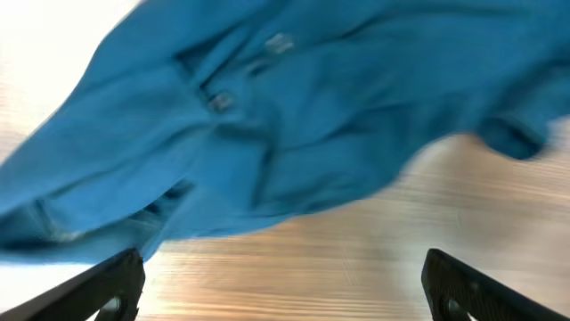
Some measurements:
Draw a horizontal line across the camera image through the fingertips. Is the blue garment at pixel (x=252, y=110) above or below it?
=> above
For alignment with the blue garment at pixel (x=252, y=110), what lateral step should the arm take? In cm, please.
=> left: 2.3
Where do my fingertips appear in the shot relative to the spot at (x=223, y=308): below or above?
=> above
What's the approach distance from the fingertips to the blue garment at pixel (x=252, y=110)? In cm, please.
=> 13.3
